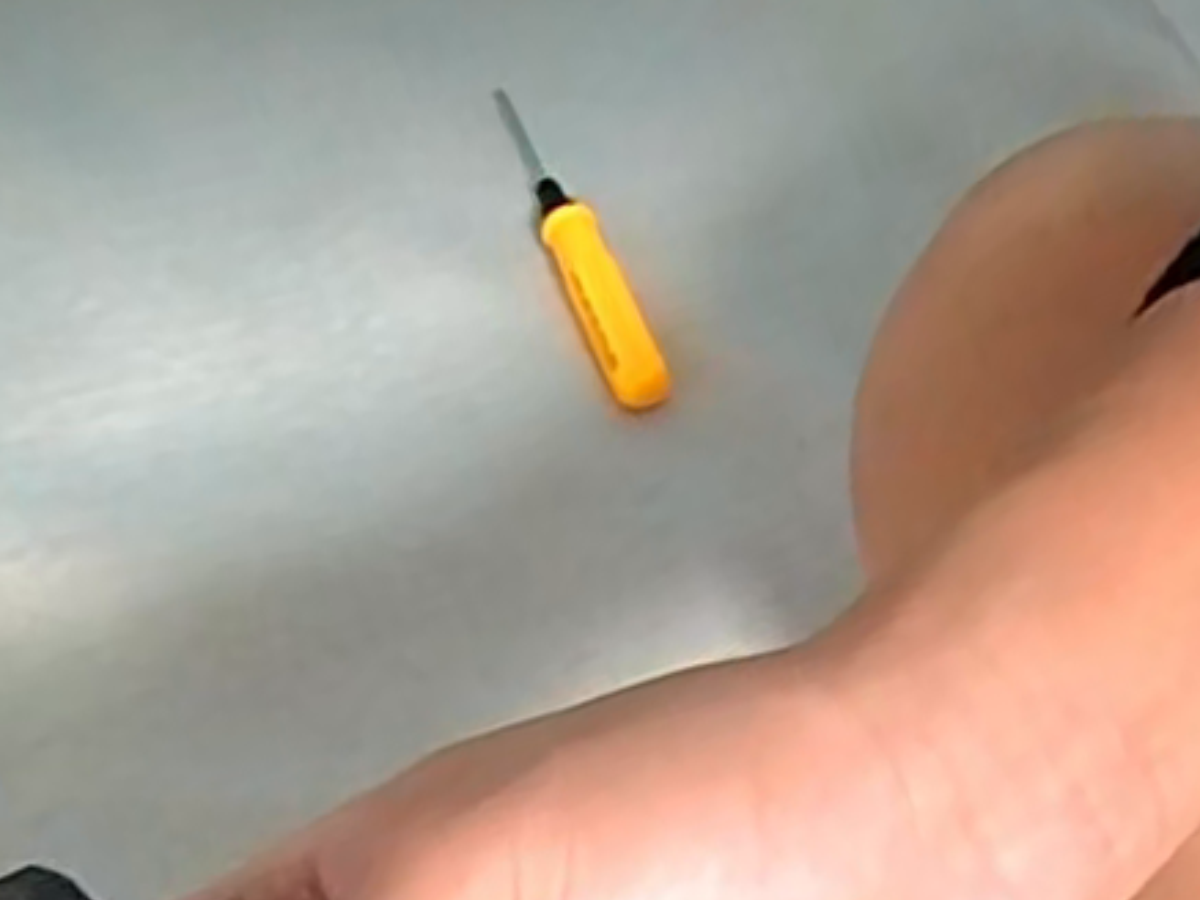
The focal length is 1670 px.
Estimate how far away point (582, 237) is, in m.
0.463
